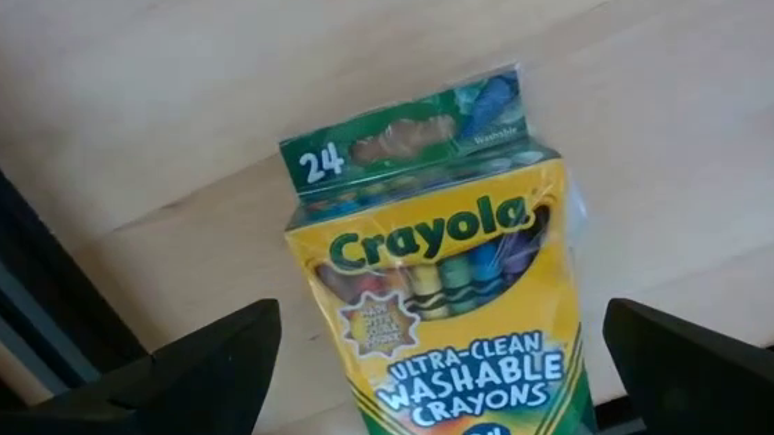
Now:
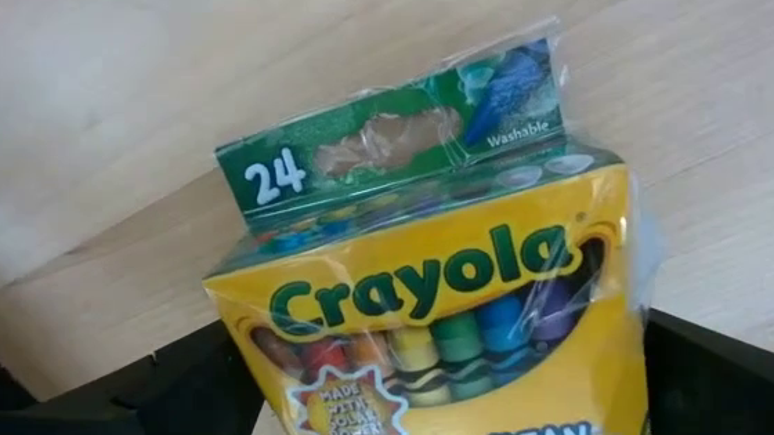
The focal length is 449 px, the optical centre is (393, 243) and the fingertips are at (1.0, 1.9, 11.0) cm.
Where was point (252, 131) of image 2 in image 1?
[305, 130]
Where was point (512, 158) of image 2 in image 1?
[491, 152]
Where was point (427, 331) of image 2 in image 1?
[435, 267]
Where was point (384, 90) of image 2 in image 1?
[404, 102]
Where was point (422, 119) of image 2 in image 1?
[429, 123]
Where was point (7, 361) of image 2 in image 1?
[107, 294]
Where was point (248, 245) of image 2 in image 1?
[307, 210]
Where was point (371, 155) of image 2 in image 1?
[393, 148]
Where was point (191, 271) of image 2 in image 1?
[249, 230]
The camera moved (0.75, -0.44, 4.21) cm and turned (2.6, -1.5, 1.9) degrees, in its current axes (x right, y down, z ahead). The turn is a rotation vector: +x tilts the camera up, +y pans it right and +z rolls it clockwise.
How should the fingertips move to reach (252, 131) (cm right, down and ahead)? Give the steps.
Same point in image 1: (305, 130)
Lens distortion: small
With the camera's turn undone = (305, 130) rotated by (-2.6, 1.5, -1.9) degrees = (315, 155)
Disparity in x = 315 - 252 = 63 px
Pixels from centre = 315 - 393 = -78 px
Depth = (focal length × move right - pixels from centre × move ahead) / disparity = (449 × 0.75 - (-78) × 4.21) / 63 = (336.75 - (-328.38)) / 63 = 665.13 / 63 = 10.6 cm
Right of the camera = (x - centre x) × depth / focal length = (252 - 393) × 10.6 / 449 = -3.3 cm
Down from the camera = (y - centre y) × depth / focal length = (131 - 243) × 10.6 / 449 = -2.6 cm
Offset = (right, down, depth) - fingertips = (-3.3, -2.6, 10.6) - (1.0, 1.9, 11.0) = (-4.3, -4.5, -0.4) cm
Is that point where the fingertips would close? no
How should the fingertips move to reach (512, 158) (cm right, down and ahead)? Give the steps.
Same point in image 1: (491, 152)
Lens distortion: small
With the camera's turn undone = (491, 152) rotated by (-2.6, 1.5, -1.9) degrees = (500, 169)
Disparity in x = 500 - 512 = -12 px
Pixels from centre = 500 - 393 = 107 px
Depth = (focal length × move right - pixels from centre × move ahead) / disparity = (449 × 0.75 - 107 × 4.21) / (-12) = (336.75 - 450.47) / (-12) = -113.72 / (-12) = 9.5 cm
Right of the camera = (x - centre x) × depth / focal length = (512 - 393) × 9.5 / 449 = 2.5 cm
Down from the camera = (y - centre y) × depth / focal length = (158 - 243) × 9.5 / 449 = -1.8 cm
Offset = (right, down, depth) - fingertips = (2.5, -1.8, 9.5) - (1.0, 1.9, 11.0) = (1.5, -3.7, -1.5) cm
Is that point where the fingertips would close? no
